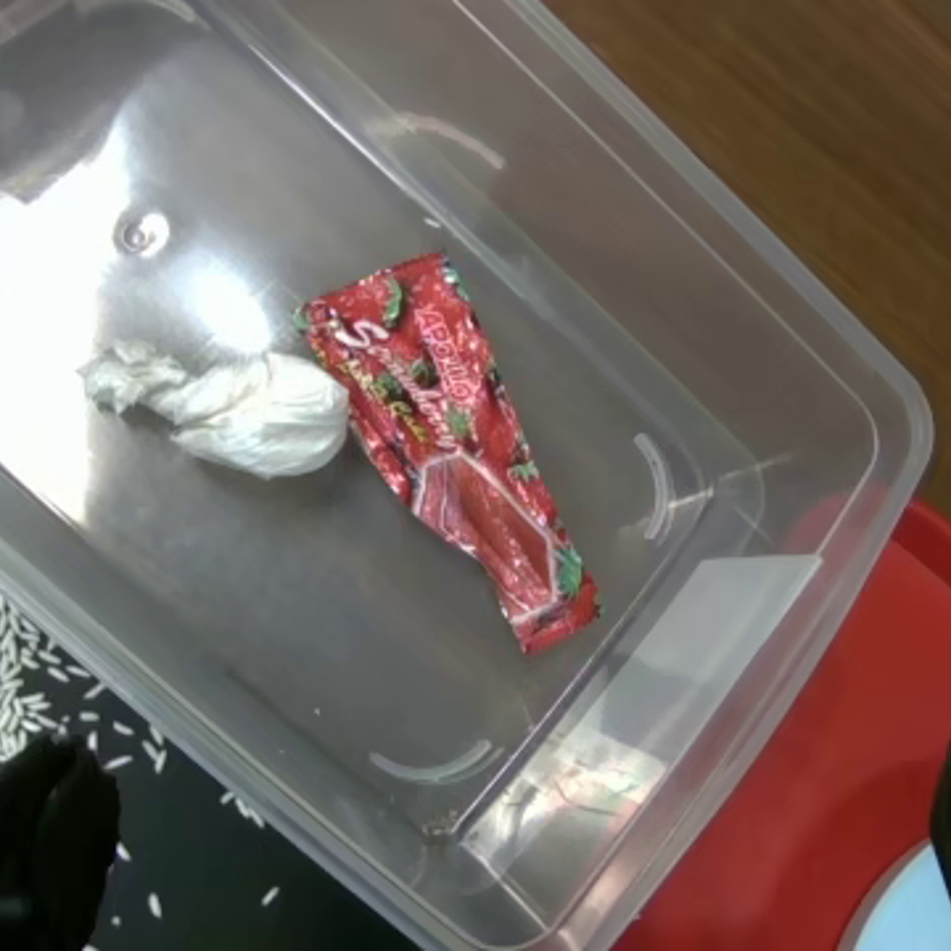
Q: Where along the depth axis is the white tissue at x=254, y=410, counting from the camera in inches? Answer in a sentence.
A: The distance from the camera to the white tissue at x=254, y=410 is 9.6 inches.
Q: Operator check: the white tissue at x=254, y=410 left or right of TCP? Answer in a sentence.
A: For alignment with the white tissue at x=254, y=410, the direction of travel is left.
